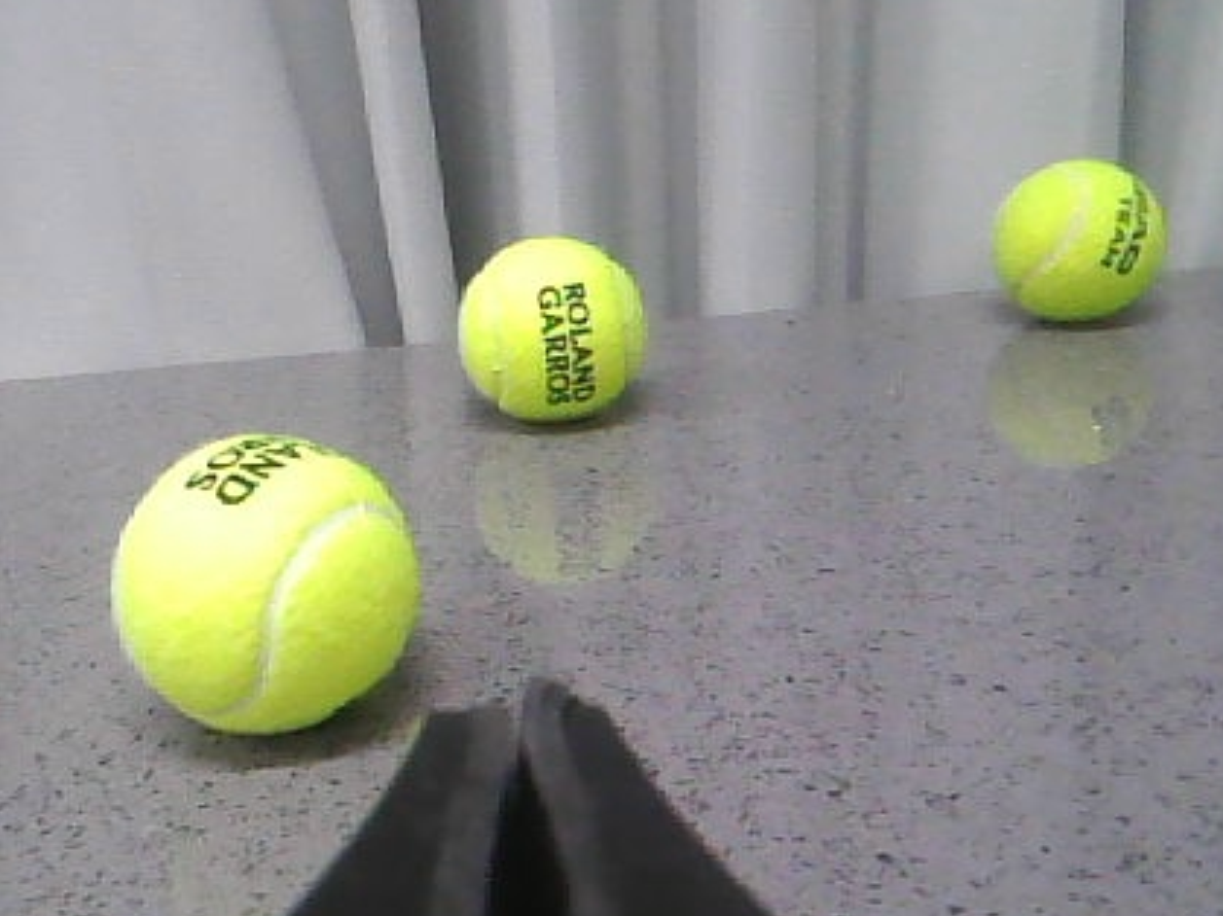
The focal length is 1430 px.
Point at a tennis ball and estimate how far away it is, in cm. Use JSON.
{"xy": [264, 564], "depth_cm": 30.2}
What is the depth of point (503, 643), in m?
0.369
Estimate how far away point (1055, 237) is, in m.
0.568
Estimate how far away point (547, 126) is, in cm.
63.5
